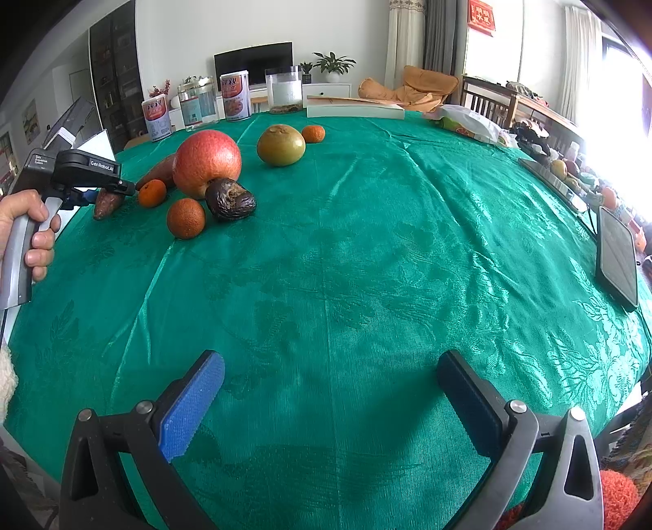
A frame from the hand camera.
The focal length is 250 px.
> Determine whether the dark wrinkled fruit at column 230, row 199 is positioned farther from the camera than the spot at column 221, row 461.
Yes
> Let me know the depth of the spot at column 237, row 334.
Approximately 12.3 cm.
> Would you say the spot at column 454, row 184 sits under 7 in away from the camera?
No
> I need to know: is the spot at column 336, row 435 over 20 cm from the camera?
No
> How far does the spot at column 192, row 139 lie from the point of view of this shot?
About 17.2 cm.
